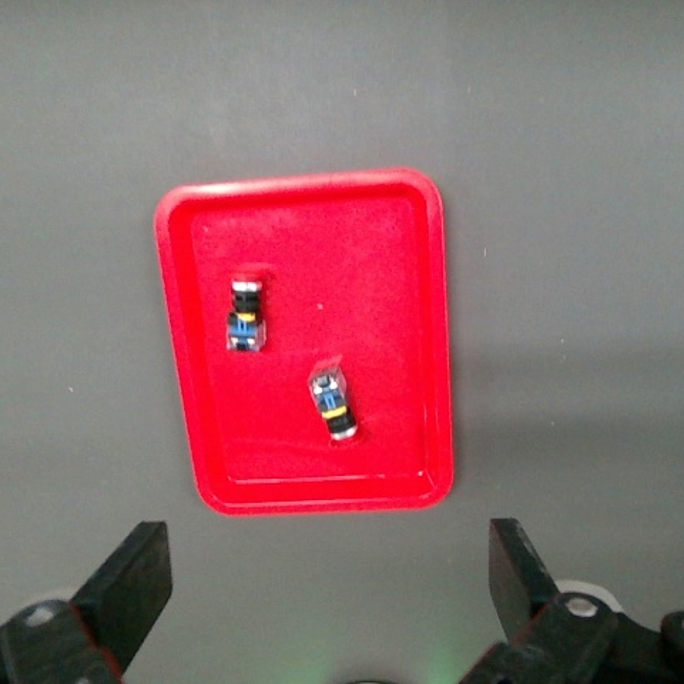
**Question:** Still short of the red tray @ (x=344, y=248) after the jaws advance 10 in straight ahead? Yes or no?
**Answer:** yes

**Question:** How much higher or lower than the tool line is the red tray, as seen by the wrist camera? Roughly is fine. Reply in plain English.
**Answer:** Estimate: 5 in up.

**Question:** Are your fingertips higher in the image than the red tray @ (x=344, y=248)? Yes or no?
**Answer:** No.

